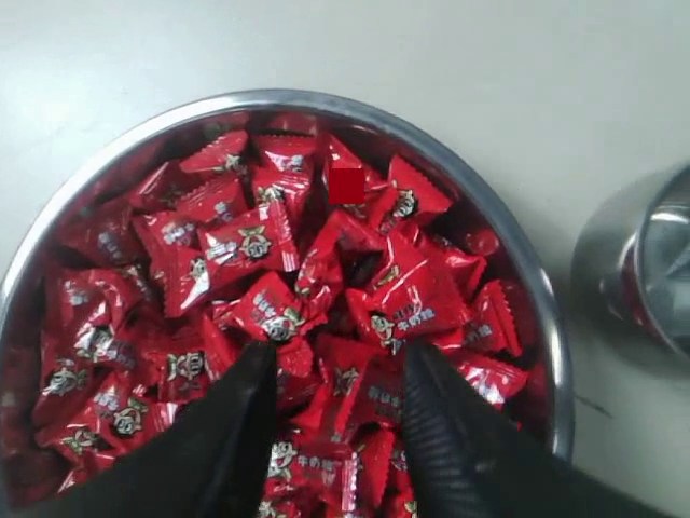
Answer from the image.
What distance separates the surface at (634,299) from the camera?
about 5.9 inches

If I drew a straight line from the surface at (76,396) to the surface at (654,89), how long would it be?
about 11.1 inches

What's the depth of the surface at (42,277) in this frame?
about 9.2 inches

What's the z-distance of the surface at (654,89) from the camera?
about 8.9 inches

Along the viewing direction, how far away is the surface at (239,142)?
about 8.9 inches

